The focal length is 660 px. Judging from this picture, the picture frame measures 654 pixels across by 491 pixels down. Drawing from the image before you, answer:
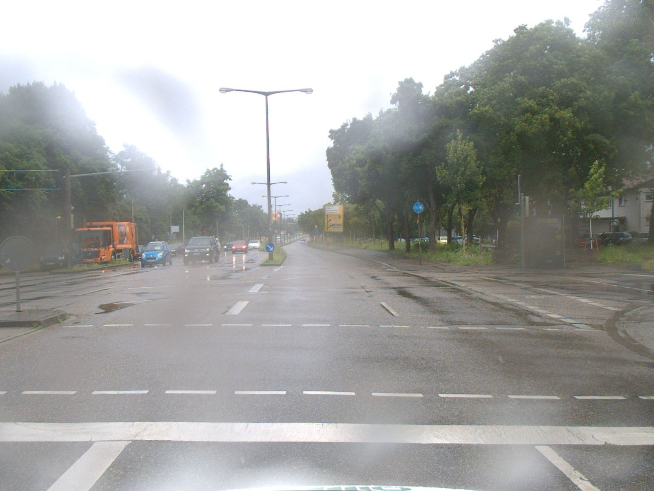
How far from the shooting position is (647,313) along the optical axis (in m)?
13.5

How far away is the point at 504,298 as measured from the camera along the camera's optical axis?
1680 centimetres

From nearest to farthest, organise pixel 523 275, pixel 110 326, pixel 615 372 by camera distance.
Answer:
pixel 615 372 < pixel 110 326 < pixel 523 275

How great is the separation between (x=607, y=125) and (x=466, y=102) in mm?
9115

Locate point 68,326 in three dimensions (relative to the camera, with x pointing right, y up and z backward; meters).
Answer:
(-4.45, -1.33, -11.32)

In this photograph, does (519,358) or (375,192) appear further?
(375,192)

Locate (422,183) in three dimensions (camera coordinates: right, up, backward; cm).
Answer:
(713, 444, -4929)

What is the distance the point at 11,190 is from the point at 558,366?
67.6 m

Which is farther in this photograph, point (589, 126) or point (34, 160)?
point (34, 160)

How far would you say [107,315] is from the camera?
13445 millimetres

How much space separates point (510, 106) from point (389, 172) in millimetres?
8867

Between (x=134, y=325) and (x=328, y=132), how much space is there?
5654 centimetres

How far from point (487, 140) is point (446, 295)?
98.4 feet

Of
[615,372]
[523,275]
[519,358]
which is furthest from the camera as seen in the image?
[523,275]

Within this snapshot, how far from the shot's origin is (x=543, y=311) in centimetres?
1399

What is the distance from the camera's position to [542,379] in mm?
7554

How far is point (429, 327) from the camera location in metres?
11.6

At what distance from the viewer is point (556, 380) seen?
7.55 m

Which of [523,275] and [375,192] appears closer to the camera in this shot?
[523,275]

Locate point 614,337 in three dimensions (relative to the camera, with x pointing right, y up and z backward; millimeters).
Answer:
(4742, -1438, -10895)

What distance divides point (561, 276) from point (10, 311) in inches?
760

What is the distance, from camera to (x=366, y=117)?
63.6 meters

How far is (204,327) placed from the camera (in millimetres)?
11681
